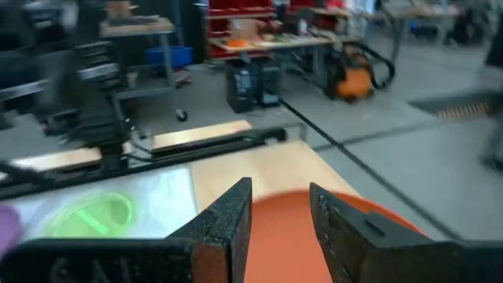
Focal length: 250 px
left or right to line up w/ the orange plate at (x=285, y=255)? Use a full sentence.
The lateral correction needed for the orange plate at (x=285, y=255) is to the right.
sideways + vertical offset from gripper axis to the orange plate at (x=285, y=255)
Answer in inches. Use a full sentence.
To center the orange plate at (x=285, y=255) on the tool axis, the gripper moves 0.8 in right and 5.2 in down.
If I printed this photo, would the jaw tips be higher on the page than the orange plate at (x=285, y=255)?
Yes.
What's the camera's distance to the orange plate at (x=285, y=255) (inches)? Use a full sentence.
The z-distance from the camera to the orange plate at (x=285, y=255) is 9.7 in.
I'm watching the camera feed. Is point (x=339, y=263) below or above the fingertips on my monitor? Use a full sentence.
In the camera image, point (x=339, y=263) is below the fingertips.
